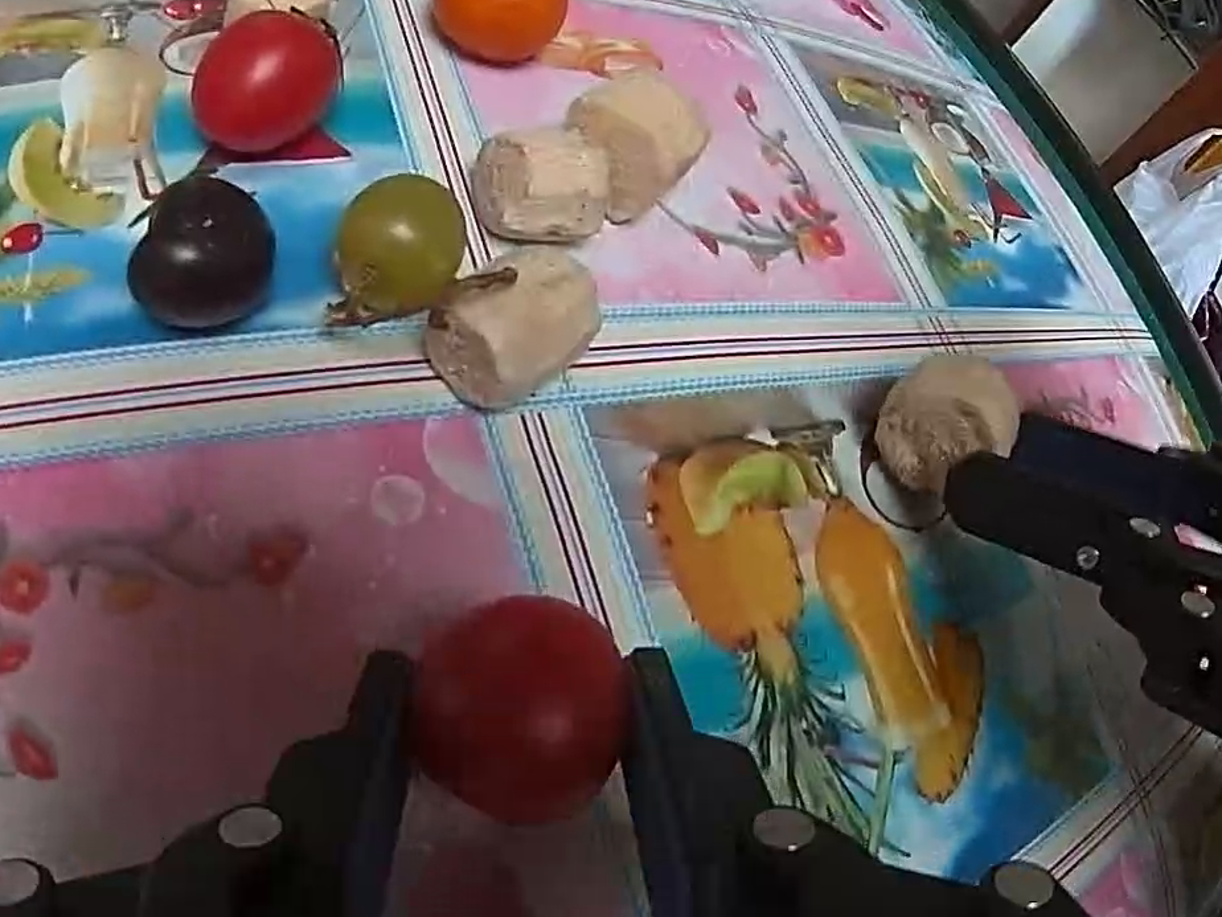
### teleop here, will the green tomato at x=402, y=238 fit between the pads at 0.014 metres open?
No

### Could you work out the distance between the green tomato at x=402, y=238 and the red tomato at x=520, y=704? Report lengths in m.
0.084 metres

### Which one is deeper in the image, the red tomato at x=520, y=704 or the green tomato at x=402, y=238?
The green tomato

### To pick up the red tomato at x=520, y=704, how wide is it across? Report lengths in m.
0.029 metres

### Distance of the dark tomato at x=201, y=250 from the lens? Report lengths in m.
0.127 metres

